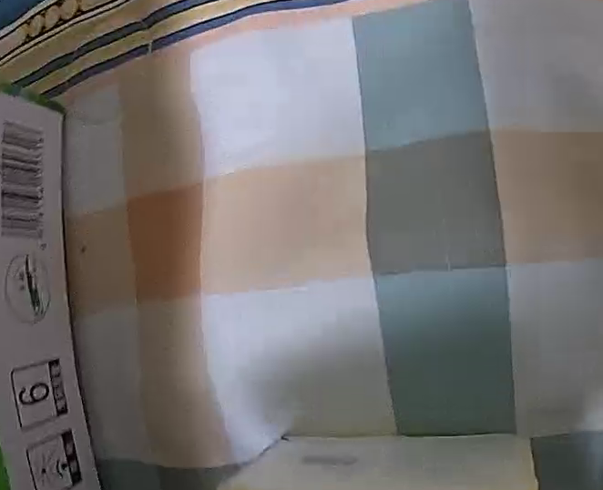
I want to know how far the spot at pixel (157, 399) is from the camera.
about 5.1 in

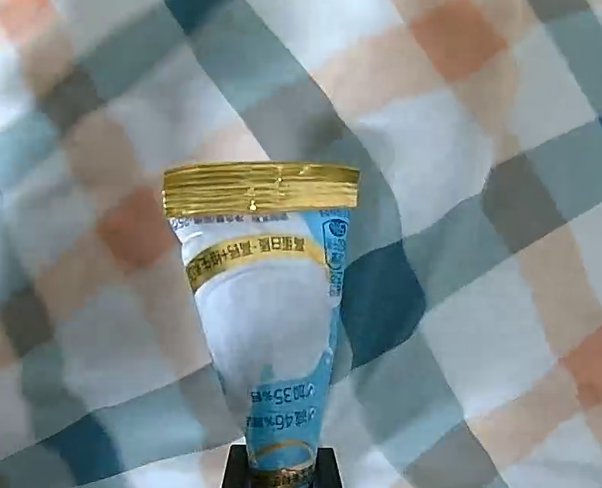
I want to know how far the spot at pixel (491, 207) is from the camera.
about 6.7 in

